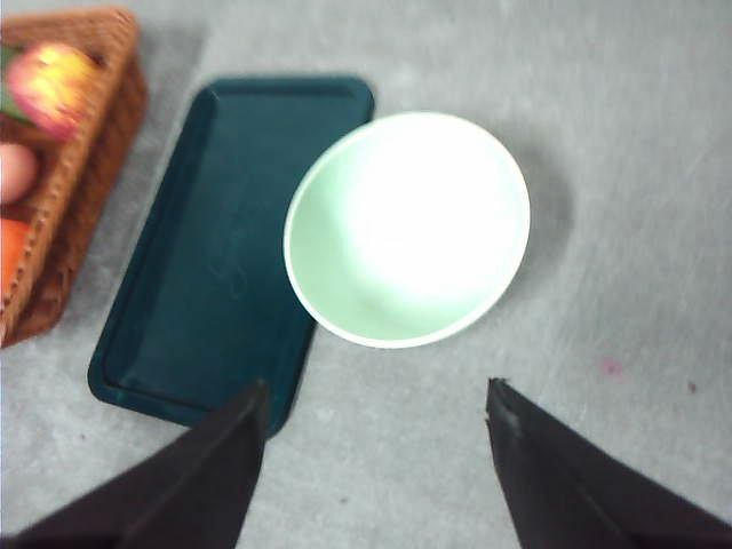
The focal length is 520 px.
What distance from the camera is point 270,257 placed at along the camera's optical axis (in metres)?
0.361

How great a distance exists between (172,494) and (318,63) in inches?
15.15

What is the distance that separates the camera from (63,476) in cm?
36.3

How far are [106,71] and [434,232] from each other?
27.7cm

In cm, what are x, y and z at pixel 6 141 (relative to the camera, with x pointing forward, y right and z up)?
(49.4, -35.3, 12.6)

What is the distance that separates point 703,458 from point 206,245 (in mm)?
330

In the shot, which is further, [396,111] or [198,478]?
[396,111]

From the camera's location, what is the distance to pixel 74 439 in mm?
369

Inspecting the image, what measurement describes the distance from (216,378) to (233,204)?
0.419 feet

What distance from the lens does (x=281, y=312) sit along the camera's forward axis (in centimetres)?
34.5

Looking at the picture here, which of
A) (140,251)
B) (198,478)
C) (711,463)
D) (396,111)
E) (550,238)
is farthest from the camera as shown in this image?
(140,251)

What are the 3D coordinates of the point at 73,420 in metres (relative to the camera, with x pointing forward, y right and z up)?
(0.374, -0.218, -0.106)

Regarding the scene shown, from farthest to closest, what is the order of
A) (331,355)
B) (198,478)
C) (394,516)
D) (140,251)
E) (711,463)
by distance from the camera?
(140,251)
(331,355)
(394,516)
(711,463)
(198,478)

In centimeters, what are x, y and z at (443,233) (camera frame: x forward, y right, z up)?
(33.0, 4.3, 2.5)

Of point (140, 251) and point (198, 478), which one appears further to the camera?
point (140, 251)

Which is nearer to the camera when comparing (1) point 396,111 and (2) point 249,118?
(1) point 396,111

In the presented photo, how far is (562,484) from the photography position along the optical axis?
8.4 centimetres

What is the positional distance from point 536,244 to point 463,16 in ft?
0.610

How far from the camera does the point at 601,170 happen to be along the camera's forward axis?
0.309 metres

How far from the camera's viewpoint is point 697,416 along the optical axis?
25.5 cm

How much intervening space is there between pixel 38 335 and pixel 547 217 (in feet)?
1.287

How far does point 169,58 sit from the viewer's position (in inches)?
18.42

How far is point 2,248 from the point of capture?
37.2 cm
